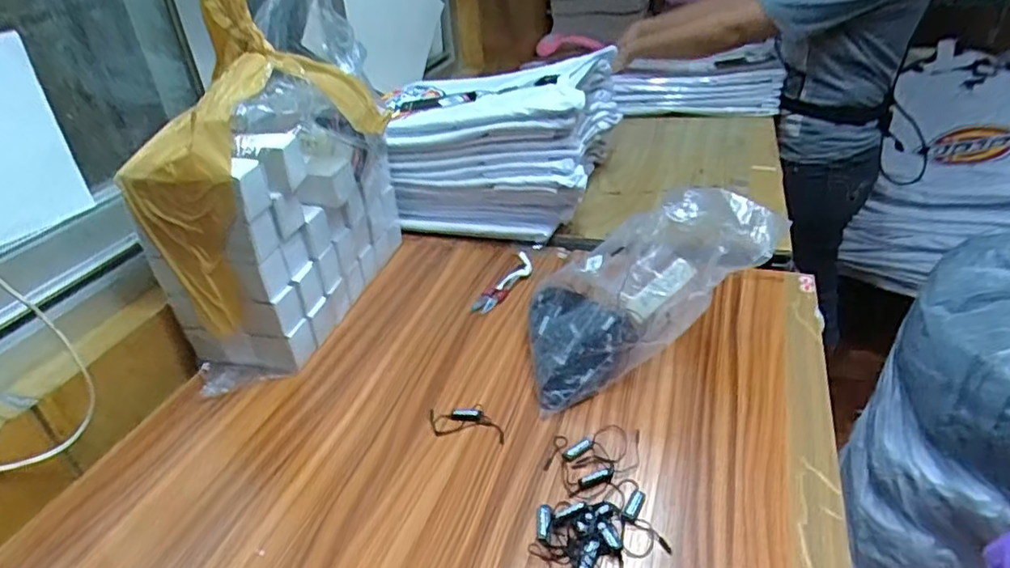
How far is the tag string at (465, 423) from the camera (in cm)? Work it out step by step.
Opposite edges: (428, 421), (503, 431)
Real size ≈ 6.8 cm
Size in pixels = √((503 − 428)² + (431 − 421)²) = 76 px
Focal length ≈ 610 px
Depth = focal length × real size ÷ size in pixels = 610 × 6.8 ÷ 76 = 54.6 cm
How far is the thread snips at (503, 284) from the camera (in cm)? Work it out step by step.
Opposite edges: (527, 253), (475, 313)
Real size ≈ 9.5 cm
Size in pixels = √((527 − 475)² + (313 − 253)²) = 79 px
Depth = focal length × real size ÷ size in pixels = 610 × 9.5 ÷ 79 = 73.4 cm
